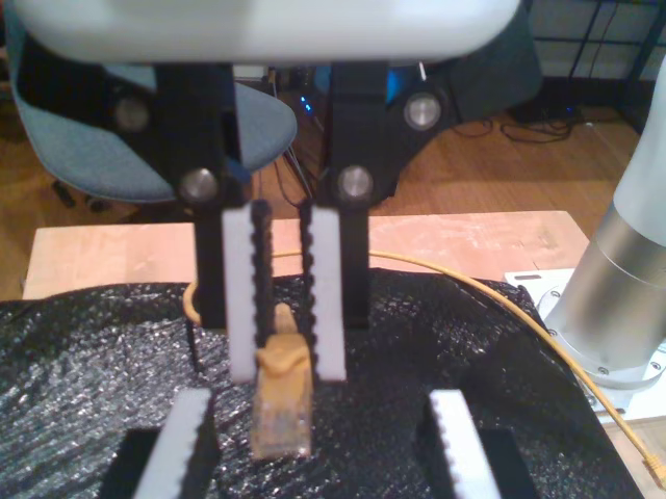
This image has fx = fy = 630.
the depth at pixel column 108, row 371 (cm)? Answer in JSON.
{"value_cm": 41.3}
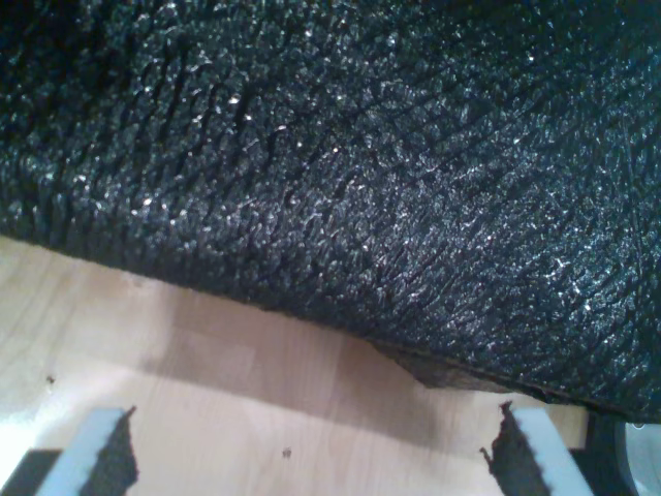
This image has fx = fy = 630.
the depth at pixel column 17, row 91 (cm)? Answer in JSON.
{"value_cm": 20.8}
